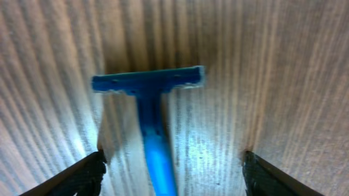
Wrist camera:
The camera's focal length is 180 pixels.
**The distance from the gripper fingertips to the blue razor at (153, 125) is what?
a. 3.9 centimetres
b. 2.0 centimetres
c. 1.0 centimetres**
a.

